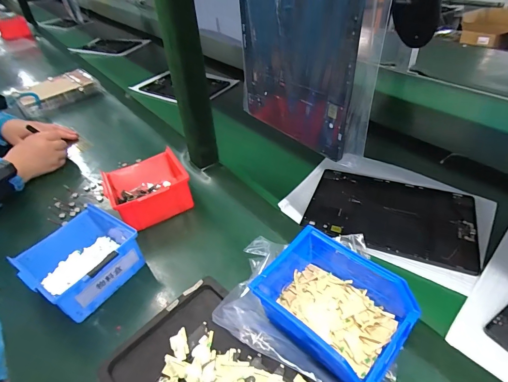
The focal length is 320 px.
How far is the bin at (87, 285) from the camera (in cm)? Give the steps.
Opposite edges: (35, 292), (117, 218)
Physical size ≈ 15.2 cm
Size in pixels = √((117 - 35)² + (292 - 218)²) = 110 px
Depth = focal length × physical size / size in pixels = 320 × 15.2 / 110 = 44.2 cm
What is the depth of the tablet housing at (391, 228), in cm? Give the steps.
Opposite edges: (305, 209), (479, 250)
Physical size ≈ 27.1 cm
Size in pixels = √((479 - 305)² + (250 - 209)²) = 179 px
Depth = focal length × physical size / size in pixels = 320 × 27.1 / 179 = 48.4 cm
